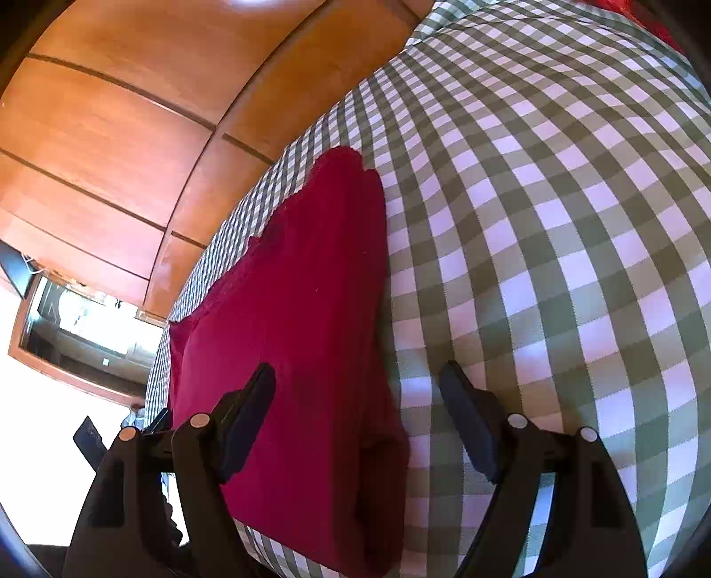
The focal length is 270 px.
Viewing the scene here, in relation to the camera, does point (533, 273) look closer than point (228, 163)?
Yes

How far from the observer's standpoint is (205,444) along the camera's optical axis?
2.52 inches

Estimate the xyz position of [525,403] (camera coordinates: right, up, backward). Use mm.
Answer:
(64, -40, -84)

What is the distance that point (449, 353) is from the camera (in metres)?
0.116

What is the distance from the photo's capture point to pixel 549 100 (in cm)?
10.0

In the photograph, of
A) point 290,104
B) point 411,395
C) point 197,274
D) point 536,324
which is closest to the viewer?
point 536,324

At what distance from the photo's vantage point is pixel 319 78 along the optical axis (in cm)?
38.4

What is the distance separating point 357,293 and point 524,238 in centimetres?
9.2

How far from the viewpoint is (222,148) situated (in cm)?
47.8

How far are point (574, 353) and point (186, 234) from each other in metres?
0.811

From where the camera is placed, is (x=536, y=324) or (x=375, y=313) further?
(x=375, y=313)

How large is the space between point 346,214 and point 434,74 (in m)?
0.179

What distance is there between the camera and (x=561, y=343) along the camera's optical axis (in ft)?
0.263

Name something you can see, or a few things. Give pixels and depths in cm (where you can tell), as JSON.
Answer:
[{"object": "window", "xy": [80, 329]}, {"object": "checked cover", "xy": [556, 222], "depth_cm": 9.1}, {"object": "garment", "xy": [302, 320]}]

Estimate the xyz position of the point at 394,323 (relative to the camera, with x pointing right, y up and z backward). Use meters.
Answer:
(0.020, -0.013, -0.144)

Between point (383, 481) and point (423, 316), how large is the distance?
83 millimetres

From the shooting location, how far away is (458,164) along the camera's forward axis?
141mm

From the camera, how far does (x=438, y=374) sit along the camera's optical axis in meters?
0.116
